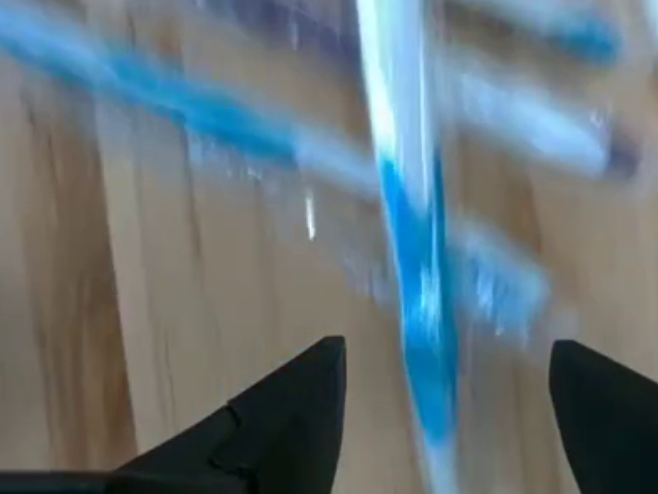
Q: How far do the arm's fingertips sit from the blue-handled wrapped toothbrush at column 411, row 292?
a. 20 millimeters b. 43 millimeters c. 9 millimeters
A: a
